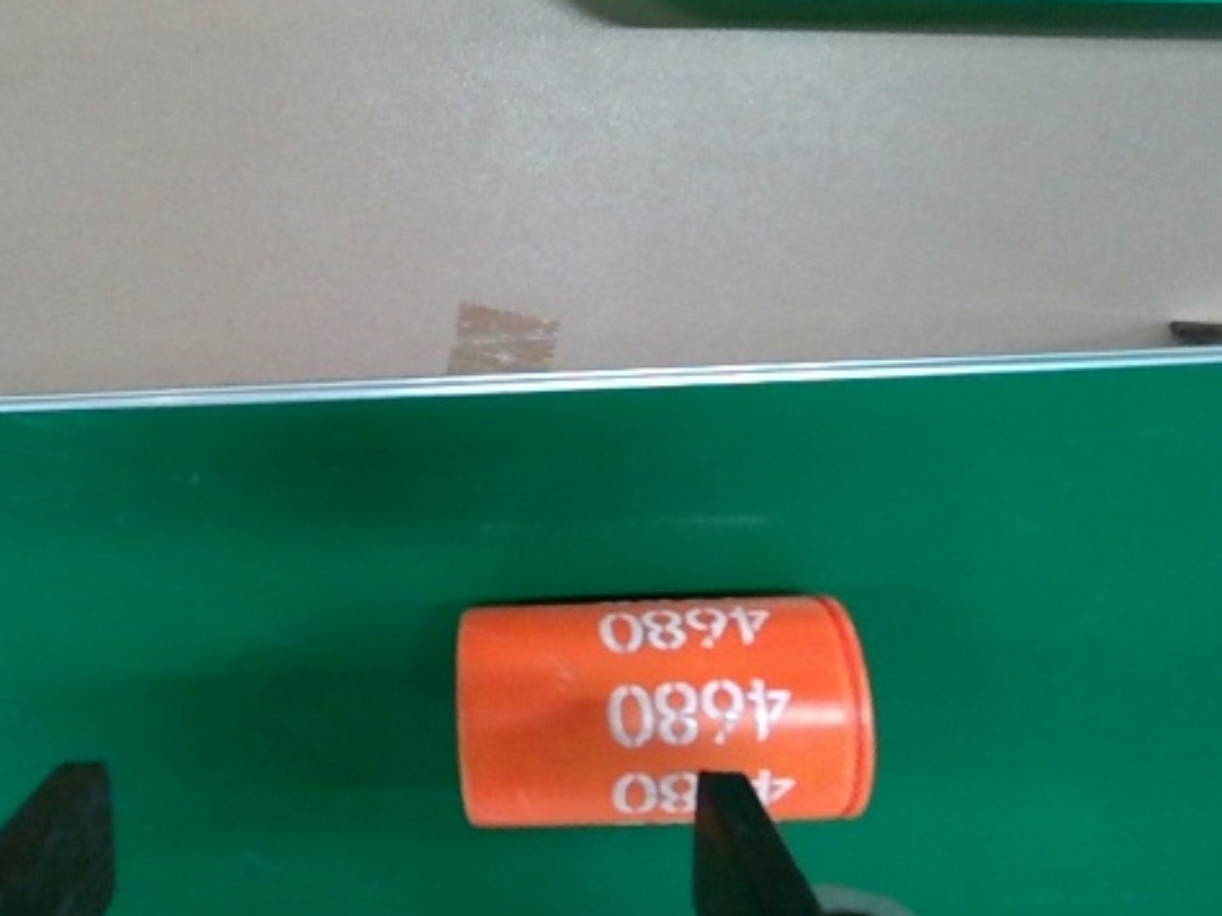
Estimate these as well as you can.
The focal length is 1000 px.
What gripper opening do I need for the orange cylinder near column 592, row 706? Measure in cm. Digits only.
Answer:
4.4
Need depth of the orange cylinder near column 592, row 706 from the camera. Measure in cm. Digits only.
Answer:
20.0
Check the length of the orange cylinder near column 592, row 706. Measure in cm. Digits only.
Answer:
8.2
